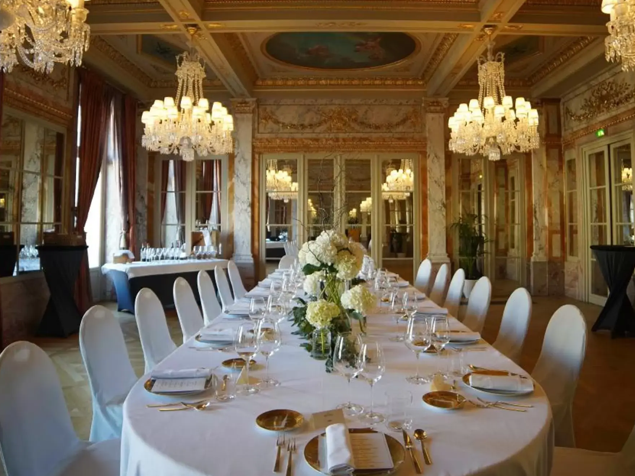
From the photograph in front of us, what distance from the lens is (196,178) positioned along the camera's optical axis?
900cm

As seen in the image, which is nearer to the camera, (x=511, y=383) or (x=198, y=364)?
(x=511, y=383)

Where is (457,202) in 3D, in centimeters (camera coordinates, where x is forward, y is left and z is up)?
(881, -254, 65)

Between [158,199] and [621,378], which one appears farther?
[158,199]

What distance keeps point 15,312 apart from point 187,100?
3.10 metres

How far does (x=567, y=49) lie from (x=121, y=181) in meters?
7.20

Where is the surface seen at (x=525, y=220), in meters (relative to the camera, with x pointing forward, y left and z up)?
(9.09, -3.91, 0.34)

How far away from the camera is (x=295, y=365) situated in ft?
7.00

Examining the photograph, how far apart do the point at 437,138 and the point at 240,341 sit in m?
7.24

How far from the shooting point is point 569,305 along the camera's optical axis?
245 centimetres

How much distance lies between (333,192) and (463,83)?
297 centimetres

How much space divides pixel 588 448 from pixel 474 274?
5345mm

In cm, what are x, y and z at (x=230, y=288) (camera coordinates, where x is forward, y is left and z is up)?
(541, 92, -53)

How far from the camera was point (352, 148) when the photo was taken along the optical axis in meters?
8.68

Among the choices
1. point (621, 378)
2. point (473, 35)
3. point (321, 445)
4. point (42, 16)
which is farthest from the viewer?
point (473, 35)

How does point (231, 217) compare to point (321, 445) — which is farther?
point (231, 217)

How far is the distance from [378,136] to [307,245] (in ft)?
22.2

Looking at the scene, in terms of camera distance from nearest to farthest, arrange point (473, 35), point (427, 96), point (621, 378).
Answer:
1. point (621, 378)
2. point (473, 35)
3. point (427, 96)

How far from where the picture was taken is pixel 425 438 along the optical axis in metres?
1.40

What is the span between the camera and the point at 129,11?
17.5 ft

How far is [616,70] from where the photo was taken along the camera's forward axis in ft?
22.2

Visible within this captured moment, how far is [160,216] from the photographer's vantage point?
29.8 ft

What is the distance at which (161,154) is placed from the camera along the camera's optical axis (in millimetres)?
8979
